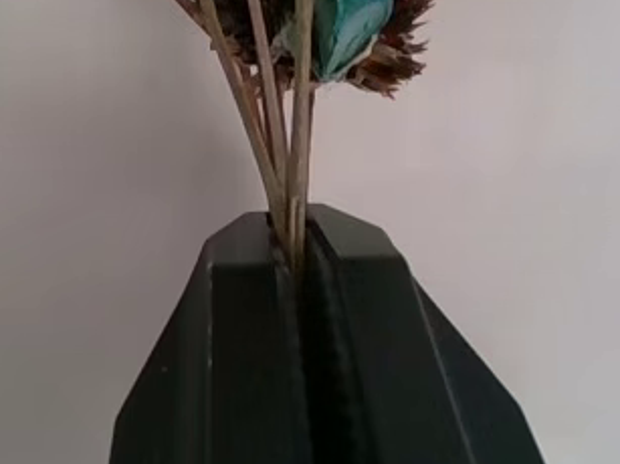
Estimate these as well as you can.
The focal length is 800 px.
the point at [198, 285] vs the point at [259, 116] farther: point at [259, 116]
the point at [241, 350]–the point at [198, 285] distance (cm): 1.0
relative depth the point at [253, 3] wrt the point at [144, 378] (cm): 3.0
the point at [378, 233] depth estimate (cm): 8.6
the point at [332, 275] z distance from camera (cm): 7.8
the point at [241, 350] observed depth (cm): 6.9
